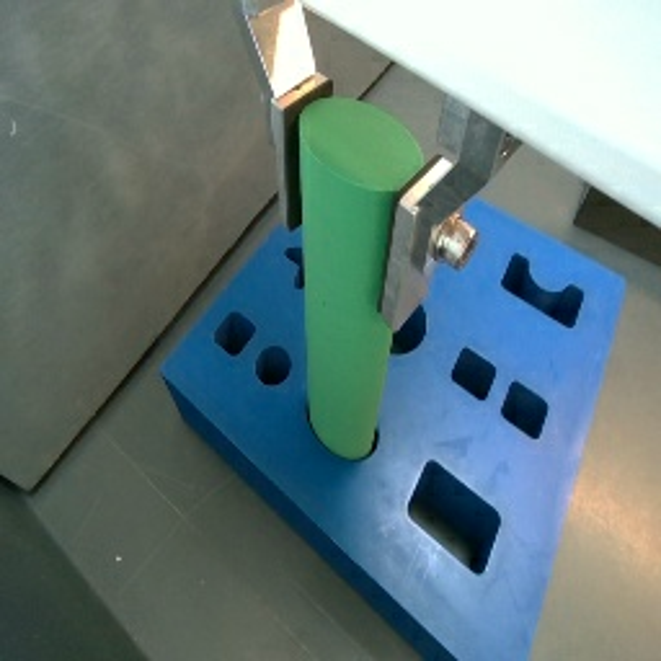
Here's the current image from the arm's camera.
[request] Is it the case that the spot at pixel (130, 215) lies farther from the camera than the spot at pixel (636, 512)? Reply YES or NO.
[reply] YES
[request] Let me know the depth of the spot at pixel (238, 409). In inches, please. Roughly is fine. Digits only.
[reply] 10
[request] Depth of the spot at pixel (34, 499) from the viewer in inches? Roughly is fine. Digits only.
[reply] 11
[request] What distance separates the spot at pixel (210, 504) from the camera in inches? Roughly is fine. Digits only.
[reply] 11
